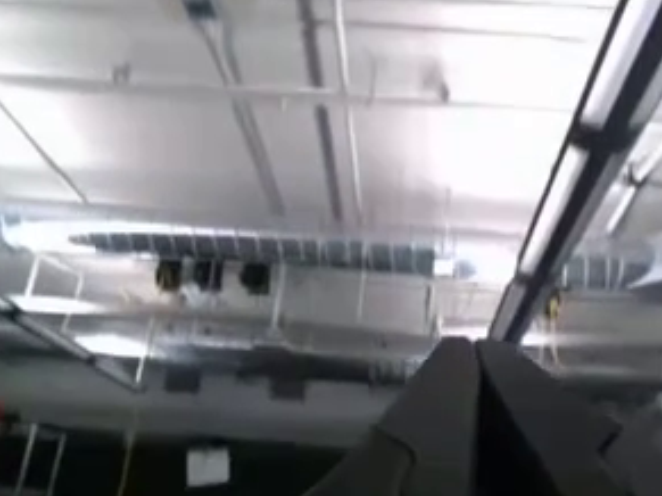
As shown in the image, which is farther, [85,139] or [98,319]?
[98,319]

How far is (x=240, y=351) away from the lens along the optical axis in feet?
18.092

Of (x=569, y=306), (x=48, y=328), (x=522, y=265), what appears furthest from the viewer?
(x=48, y=328)

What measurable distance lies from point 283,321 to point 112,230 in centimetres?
146.4

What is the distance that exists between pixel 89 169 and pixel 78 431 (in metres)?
2.115

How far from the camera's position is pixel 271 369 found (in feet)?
18.624

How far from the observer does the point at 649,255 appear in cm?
405.8

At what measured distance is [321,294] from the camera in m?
5.252

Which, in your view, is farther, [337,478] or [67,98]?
[67,98]

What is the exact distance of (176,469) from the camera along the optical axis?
5242mm

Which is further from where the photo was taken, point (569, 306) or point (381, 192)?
point (569, 306)

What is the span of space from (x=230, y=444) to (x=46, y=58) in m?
3.067

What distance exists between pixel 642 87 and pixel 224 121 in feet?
7.056

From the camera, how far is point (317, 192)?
4.034 meters

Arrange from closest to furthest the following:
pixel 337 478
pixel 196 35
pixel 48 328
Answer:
1. pixel 337 478
2. pixel 196 35
3. pixel 48 328

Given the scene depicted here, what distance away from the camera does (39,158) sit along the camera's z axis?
4119 millimetres

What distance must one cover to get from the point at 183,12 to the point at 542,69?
139.2 cm

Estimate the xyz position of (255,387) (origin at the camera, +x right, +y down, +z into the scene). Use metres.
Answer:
(-0.546, 1.045, 5.598)

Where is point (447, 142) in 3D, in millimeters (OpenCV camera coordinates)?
(541, -489, 3372)

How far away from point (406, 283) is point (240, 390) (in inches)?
61.91

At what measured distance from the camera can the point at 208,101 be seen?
3.358m

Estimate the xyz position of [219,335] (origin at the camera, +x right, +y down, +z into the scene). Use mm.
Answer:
(-793, 635, 5469)

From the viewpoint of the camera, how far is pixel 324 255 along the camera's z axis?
14.315 feet
